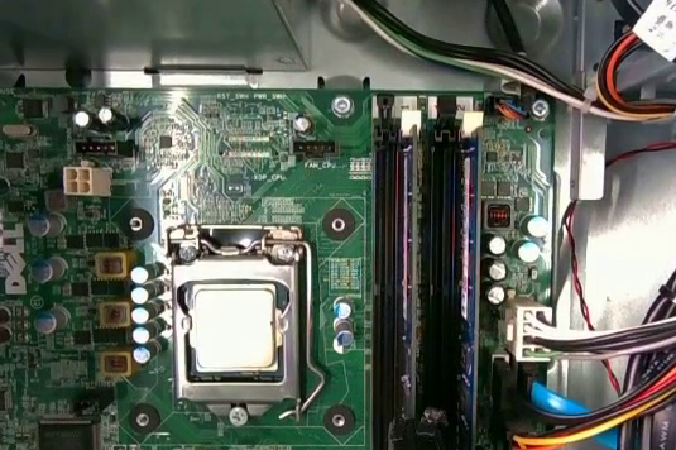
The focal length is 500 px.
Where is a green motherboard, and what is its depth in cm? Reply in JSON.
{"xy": [231, 177], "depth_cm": 18.6}
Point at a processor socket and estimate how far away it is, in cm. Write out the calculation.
Position in the image: (239, 328)
Endpoints: (239, 226), (239, 403)
Apparent size = 403 - 226 = 177 px
Actual size ~ 6.6 cm
Depth = focal length * actual size / apparent size = 500 * 6.6 / 177 = 18.6 cm
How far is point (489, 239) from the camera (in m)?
0.18
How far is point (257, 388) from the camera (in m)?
0.19
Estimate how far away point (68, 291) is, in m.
0.19
